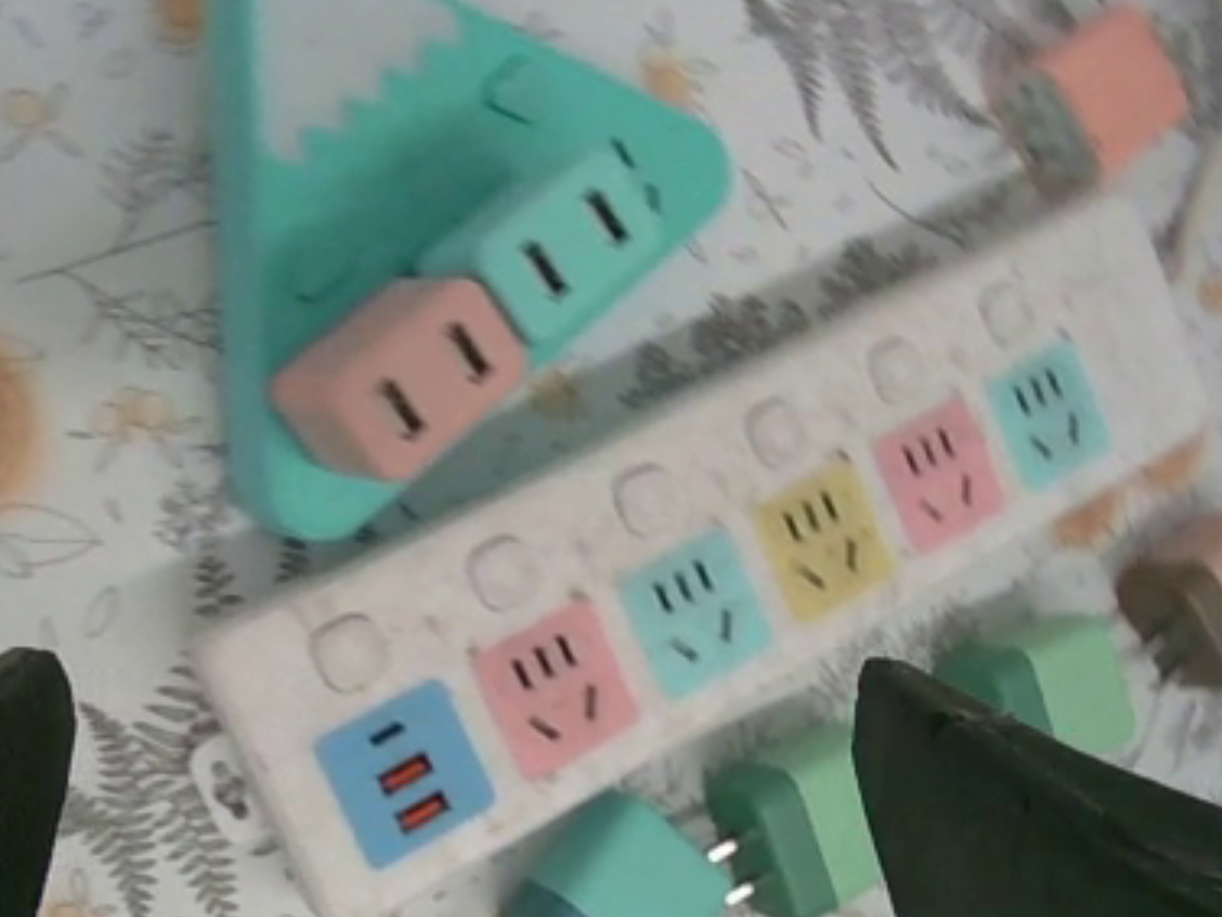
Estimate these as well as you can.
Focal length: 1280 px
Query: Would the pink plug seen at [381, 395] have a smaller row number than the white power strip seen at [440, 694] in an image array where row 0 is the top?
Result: yes
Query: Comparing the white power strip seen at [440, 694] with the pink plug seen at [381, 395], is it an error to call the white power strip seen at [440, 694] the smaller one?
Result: yes
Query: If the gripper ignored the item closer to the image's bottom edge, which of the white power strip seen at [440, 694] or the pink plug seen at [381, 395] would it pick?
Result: the pink plug
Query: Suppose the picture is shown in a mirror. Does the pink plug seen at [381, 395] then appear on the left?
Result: no
